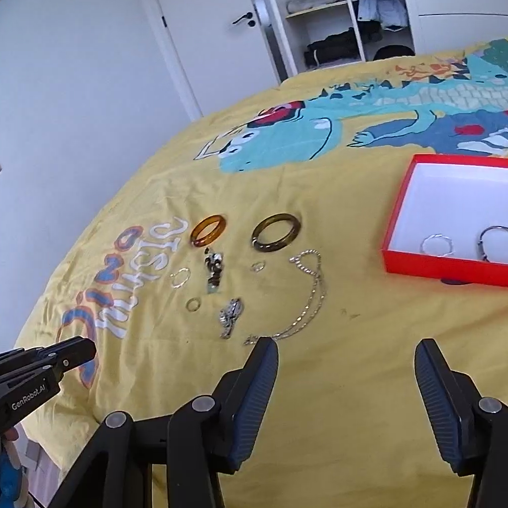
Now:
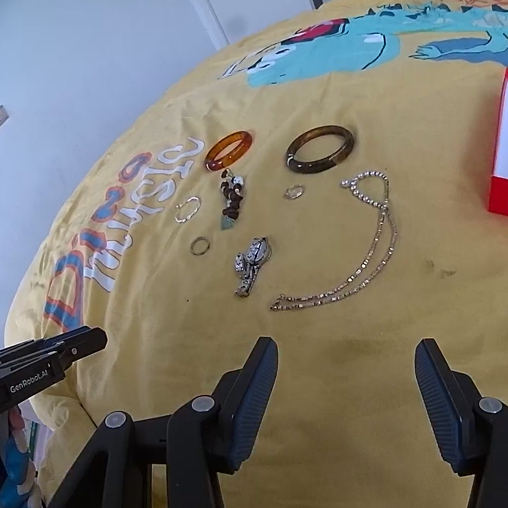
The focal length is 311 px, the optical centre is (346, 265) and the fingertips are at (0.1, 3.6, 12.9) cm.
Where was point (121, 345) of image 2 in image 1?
[137, 375]
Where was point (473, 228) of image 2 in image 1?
[374, 286]
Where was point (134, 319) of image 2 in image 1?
[146, 357]
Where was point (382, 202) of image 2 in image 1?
[316, 271]
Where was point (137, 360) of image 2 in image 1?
[151, 386]
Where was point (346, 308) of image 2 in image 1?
[291, 342]
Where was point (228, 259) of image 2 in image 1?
[213, 314]
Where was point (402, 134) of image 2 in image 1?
[333, 219]
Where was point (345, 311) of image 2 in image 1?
[291, 345]
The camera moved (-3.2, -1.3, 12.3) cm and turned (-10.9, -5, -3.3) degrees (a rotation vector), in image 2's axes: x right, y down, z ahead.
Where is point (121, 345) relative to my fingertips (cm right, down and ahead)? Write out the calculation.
Same point in image 1: (137, 375)
Lens distortion: too large to triangulate
Estimated depth ≈ 22.9 cm
Right of the camera ≈ -21.1 cm
Down from the camera ≈ 7.5 cm
Offset = (right, down, depth) - fingertips = (-21.1, 7.5, 22.9) - (0.1, 3.6, 12.9) = (-21.2, 3.9, 10.0) cm
Between the fingers? no
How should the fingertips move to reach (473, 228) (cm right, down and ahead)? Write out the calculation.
Same point in image 1: (374, 286)
Lens distortion: too large to triangulate
Estimated depth ≈ 21.4 cm
Right of the camera ≈ 9.3 cm
Down from the camera ≈ -2.7 cm
Offset = (right, down, depth) - fingertips = (9.3, -2.7, 21.4) - (0.1, 3.6, 12.9) = (9.2, -6.3, 8.5) cm
Between the fingers? no
